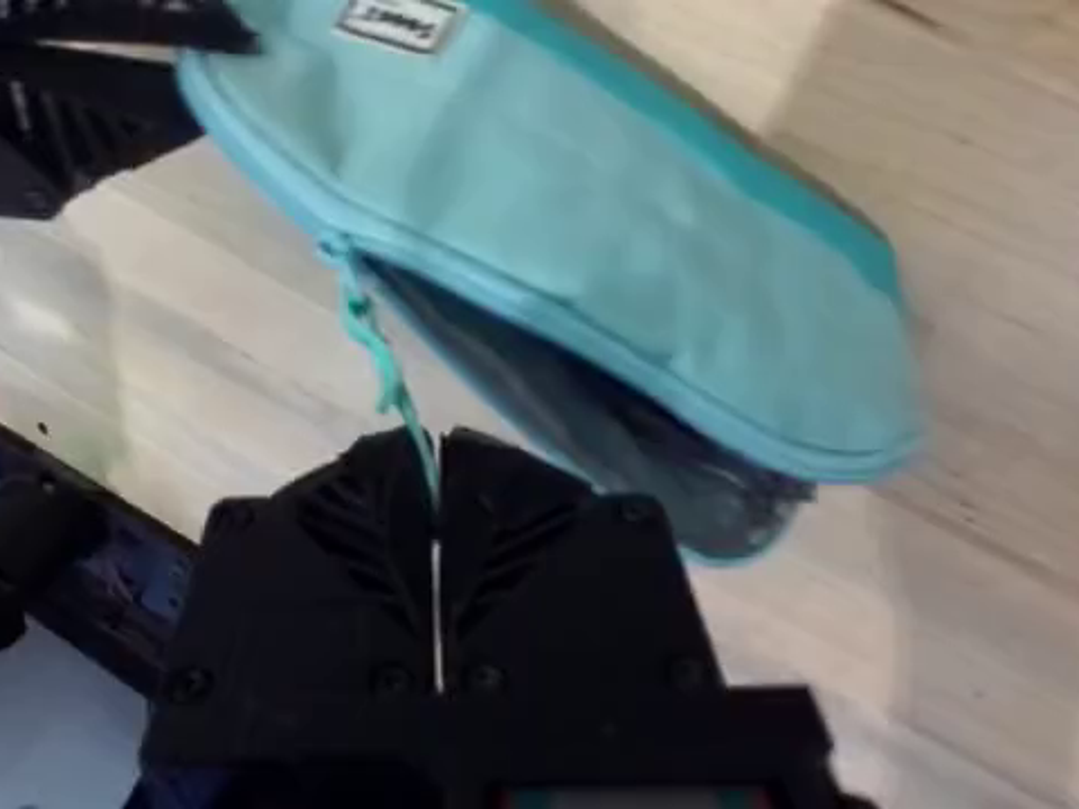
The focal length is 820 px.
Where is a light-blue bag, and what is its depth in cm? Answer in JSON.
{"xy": [648, 291], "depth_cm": 19.5}
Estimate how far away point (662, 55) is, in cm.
24.9
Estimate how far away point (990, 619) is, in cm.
29.8
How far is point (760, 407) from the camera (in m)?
0.20
